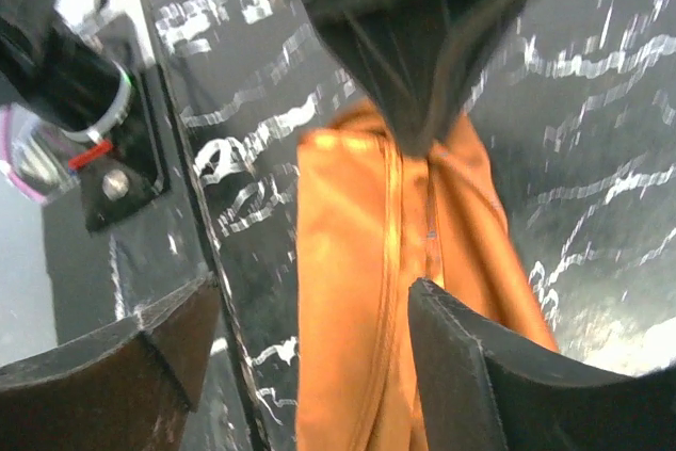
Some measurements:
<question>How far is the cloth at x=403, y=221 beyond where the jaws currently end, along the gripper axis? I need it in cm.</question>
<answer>6.3 centimetres</answer>
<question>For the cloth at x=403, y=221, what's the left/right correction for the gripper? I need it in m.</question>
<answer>0.042 metres right</answer>
